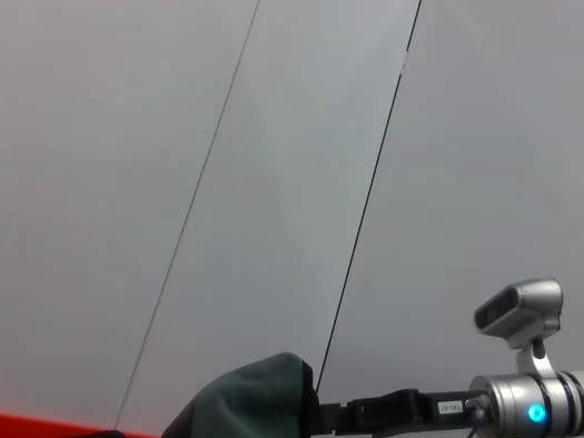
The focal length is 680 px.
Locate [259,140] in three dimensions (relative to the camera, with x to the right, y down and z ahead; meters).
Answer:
(-0.037, -0.091, 0.785)

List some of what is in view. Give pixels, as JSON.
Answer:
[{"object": "grey cloth", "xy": [246, 420]}]

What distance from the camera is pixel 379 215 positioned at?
103.1 cm

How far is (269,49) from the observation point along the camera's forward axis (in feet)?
2.558

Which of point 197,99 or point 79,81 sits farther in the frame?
point 197,99

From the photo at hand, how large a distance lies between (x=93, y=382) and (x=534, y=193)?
2.158 ft

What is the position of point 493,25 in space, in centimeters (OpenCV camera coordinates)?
(31.6, -30.5, 107.3)

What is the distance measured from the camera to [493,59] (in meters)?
1.055

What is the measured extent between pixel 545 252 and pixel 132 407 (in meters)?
0.590

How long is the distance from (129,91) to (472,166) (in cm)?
58.5

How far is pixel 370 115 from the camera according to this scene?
103.0 cm

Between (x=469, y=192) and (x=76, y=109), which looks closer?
(x=76, y=109)

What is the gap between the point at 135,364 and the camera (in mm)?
646

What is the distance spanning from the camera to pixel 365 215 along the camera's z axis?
1.037 m

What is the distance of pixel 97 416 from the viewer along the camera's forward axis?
2.003ft

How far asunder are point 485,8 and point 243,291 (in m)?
0.632

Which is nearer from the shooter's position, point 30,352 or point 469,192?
point 30,352

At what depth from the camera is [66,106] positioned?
538mm
